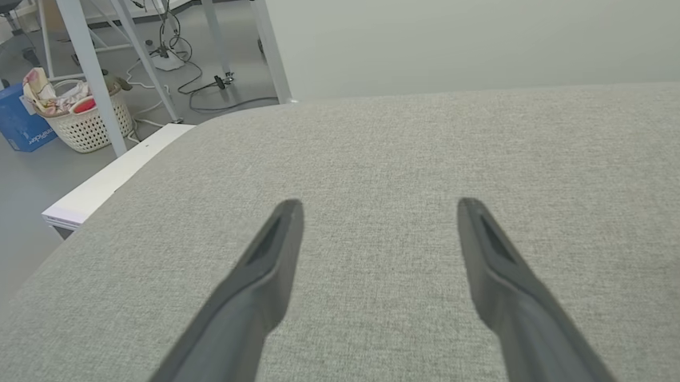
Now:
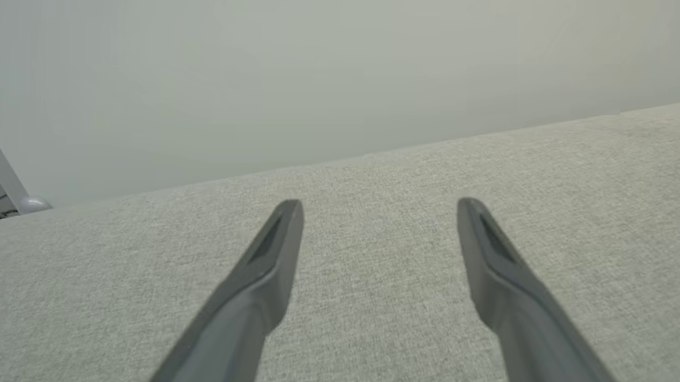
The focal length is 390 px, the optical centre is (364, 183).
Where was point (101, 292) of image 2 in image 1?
[422, 142]
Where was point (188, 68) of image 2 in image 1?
out of view
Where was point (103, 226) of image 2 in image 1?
[401, 108]
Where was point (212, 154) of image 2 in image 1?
[437, 77]
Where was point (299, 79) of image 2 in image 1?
[531, 14]
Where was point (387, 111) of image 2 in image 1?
[611, 51]
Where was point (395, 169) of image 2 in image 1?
[640, 93]
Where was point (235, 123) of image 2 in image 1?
[463, 51]
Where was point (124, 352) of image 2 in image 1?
[453, 173]
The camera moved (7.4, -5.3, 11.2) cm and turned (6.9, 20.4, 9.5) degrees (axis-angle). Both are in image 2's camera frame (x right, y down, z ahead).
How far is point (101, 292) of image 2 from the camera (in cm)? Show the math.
Match in image 1: (422, 142)
Lens distortion: small
Corrected for the turn = (422, 142) rotated by (-6.9, -20.4, -9.5) degrees = (278, 192)
Disparity in x = 278 - 101 = 177 px
Pixels from centre = 278 - 364 = -86 px
Depth = (focal length · move right - pixels from centre · move ahead) / disparity = (390 · 7.4 - (-86) · 11.2) / 177 = (2886 - (-963.2)) / 177 = 3849.2 / 177 = 21.7 cm
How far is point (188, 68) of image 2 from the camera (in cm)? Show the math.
Match in image 1: out of view, so can't triangulate
Estimated depth ≈ 47.5 cm
